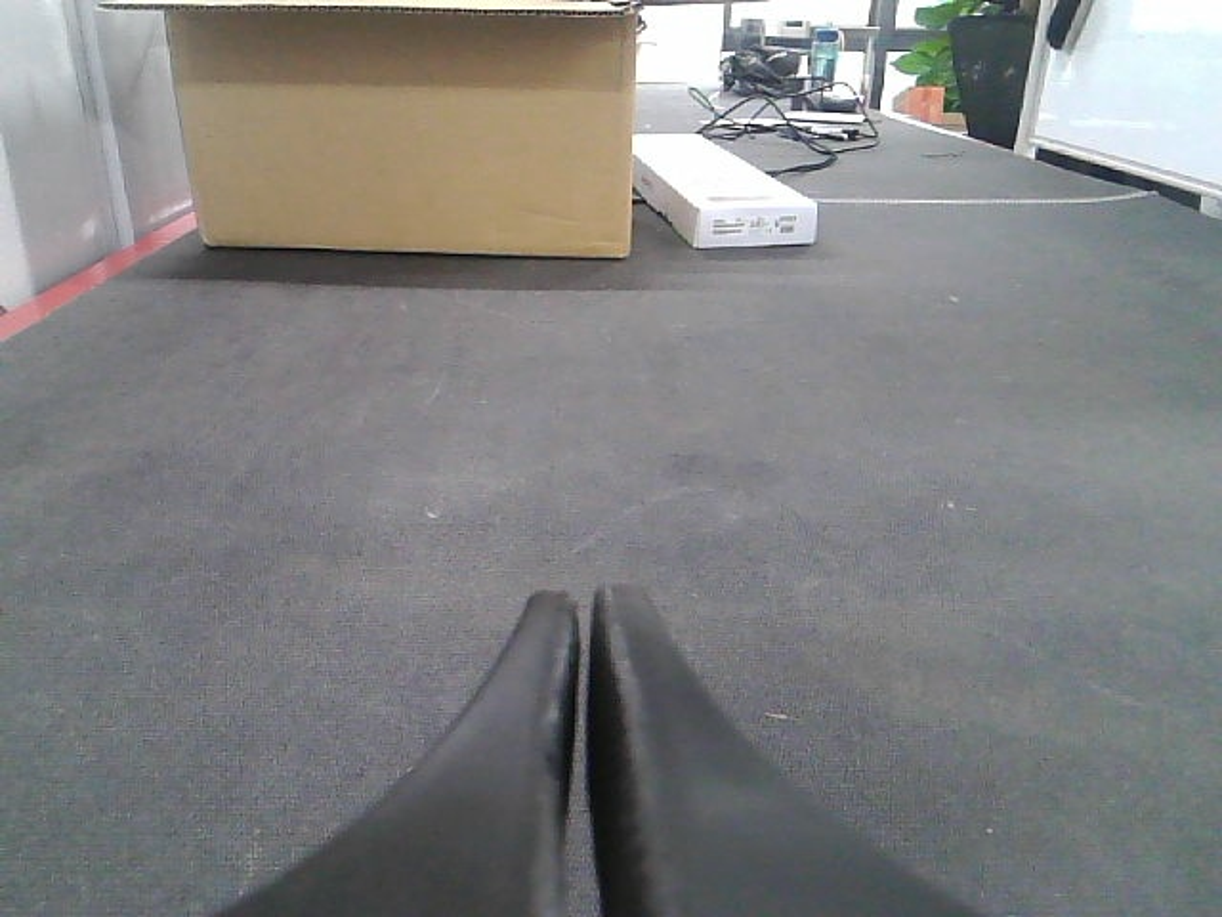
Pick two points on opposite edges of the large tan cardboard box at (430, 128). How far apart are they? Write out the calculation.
Actual span ≈ 44.4 cm
Opposite edges: (182, 128), (631, 128)
Span in pixels = 631 - 182 = 449 px
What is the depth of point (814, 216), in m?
1.16
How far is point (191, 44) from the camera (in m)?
0.81
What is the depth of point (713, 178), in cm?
129.5
